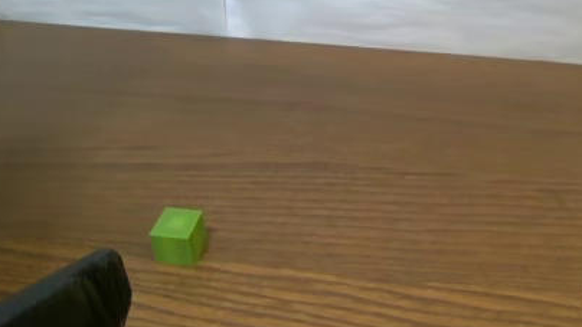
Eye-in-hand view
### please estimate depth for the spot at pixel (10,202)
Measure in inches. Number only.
16

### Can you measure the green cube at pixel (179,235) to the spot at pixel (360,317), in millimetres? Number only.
126

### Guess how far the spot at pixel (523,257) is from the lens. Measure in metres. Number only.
0.32

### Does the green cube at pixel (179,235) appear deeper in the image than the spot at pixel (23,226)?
No.

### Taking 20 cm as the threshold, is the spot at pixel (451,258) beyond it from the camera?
Yes.

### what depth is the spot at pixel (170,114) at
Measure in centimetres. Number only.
50

